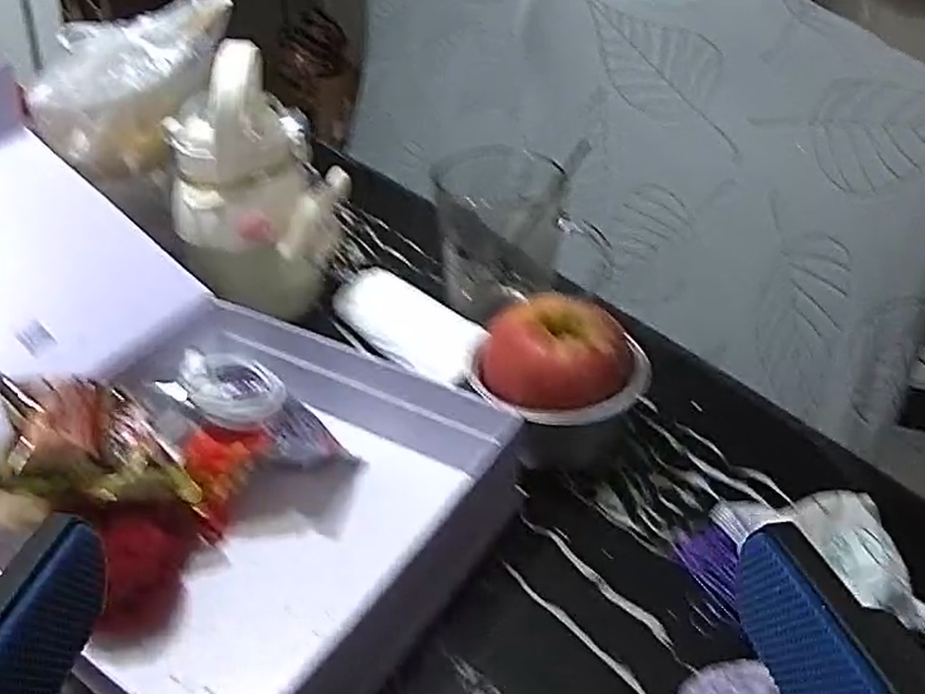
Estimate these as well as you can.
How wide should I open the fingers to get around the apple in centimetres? 8.0cm
